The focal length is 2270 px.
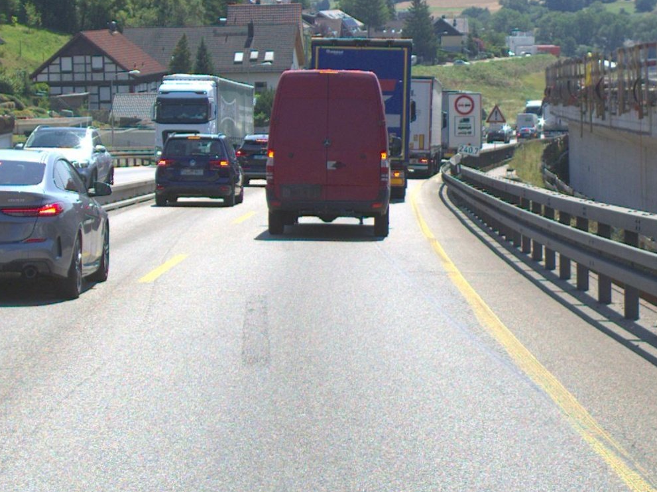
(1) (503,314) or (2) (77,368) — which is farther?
(1) (503,314)

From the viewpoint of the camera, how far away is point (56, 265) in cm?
2053

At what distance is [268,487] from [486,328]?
929 centimetres

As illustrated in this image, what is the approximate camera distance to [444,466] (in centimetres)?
1086

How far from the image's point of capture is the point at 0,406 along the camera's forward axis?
13052 mm

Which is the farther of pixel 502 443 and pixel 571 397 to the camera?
pixel 571 397

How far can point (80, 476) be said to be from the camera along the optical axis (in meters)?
10.5

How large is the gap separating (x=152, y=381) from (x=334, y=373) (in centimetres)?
133

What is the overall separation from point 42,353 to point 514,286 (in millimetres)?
9367

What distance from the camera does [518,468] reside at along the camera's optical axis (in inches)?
433

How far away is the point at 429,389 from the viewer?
14315 millimetres

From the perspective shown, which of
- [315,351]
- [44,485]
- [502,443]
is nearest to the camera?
[44,485]

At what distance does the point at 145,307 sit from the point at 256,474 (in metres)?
10.2

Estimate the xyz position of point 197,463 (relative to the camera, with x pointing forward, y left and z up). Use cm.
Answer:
(1081, 62, -103)

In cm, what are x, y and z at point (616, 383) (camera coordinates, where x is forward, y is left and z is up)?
(1478, -187, -88)

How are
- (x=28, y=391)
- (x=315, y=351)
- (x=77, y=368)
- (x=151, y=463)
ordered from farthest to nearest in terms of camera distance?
(x=315, y=351) > (x=77, y=368) > (x=28, y=391) > (x=151, y=463)

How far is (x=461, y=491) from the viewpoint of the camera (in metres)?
10.2

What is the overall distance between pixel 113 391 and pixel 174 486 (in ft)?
12.2

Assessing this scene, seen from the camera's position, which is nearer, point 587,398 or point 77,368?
point 587,398

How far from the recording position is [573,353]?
1687 centimetres

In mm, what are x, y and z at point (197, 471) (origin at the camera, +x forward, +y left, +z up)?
(10731, 616, -1055)

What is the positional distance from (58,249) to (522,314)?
14.0 feet

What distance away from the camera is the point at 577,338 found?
59.8ft
